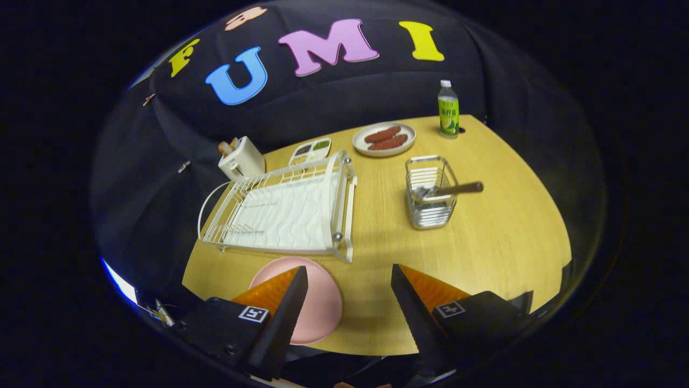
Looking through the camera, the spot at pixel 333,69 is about 51 centimeters away.
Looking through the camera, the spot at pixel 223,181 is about 93 centimeters away.
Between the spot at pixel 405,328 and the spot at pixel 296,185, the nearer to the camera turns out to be the spot at pixel 405,328.
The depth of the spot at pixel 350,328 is 20 centimeters.
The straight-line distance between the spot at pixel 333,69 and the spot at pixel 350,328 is 88 centimeters.
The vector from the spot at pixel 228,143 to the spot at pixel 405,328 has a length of 111 centimeters.
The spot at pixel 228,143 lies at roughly 76 centimeters from the camera.
